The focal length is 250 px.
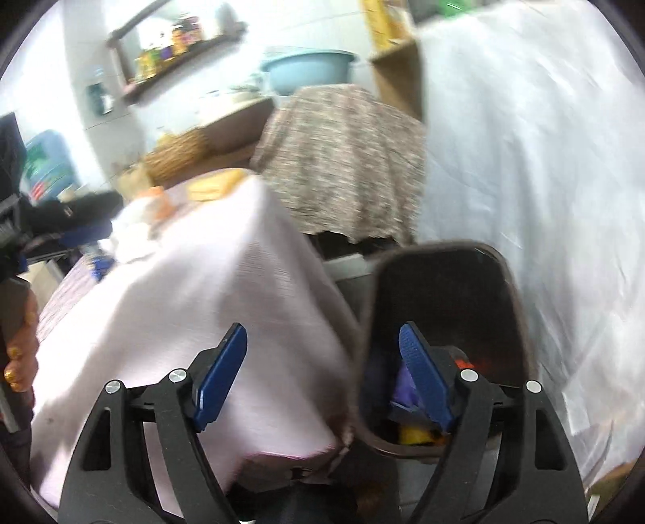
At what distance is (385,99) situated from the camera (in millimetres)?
979

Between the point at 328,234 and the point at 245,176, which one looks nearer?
the point at 245,176

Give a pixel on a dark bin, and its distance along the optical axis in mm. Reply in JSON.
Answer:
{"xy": [443, 306], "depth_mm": 415}

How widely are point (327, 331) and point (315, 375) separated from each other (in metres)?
0.06

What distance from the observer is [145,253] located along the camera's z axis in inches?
10.14

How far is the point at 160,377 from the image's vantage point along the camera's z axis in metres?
0.12

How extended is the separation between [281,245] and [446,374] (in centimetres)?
22.8

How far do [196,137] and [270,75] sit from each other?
1.151ft

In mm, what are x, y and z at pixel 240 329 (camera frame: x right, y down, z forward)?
(-37, 31, 104)

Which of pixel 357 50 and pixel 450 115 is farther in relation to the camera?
pixel 357 50

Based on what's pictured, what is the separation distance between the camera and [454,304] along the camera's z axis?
1.323 feet

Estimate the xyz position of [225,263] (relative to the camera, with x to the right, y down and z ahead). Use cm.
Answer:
(-7.9, 0.3, 18.9)

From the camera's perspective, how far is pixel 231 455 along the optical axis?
14.7 cm

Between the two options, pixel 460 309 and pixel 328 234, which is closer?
pixel 460 309

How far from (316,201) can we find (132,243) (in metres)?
0.64

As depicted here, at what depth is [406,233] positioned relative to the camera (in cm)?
89.6

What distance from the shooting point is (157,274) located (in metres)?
0.22

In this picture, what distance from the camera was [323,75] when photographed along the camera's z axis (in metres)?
0.64
